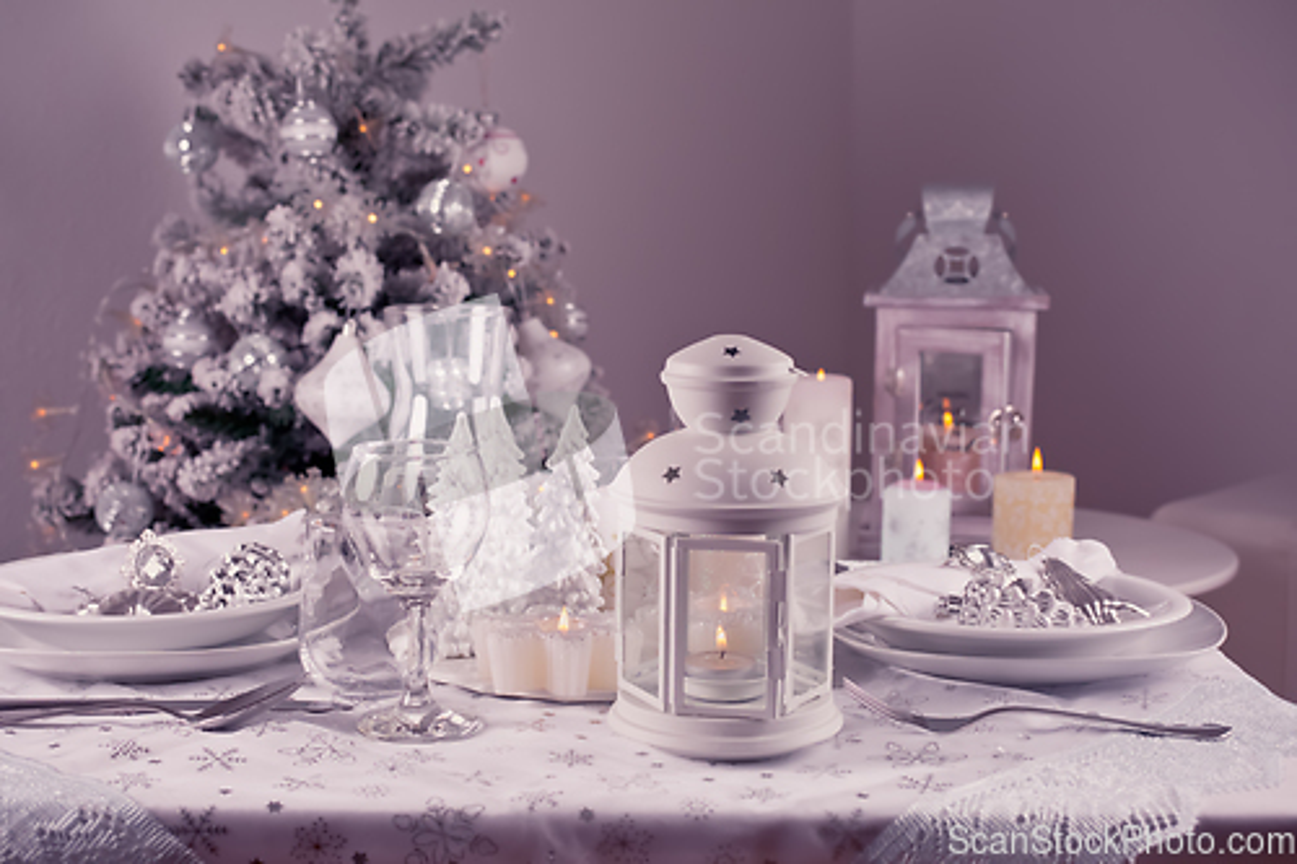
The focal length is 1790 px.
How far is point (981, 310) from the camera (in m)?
1.66
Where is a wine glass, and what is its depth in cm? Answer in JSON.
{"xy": [416, 556], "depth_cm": 96.8}
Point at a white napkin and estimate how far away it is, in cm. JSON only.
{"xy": [942, 579], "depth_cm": 110.6}
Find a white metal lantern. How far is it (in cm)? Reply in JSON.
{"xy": [725, 569], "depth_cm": 95.8}
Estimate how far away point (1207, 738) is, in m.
0.95
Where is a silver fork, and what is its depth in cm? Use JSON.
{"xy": [1028, 709], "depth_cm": 97.7}
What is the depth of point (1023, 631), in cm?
102.2
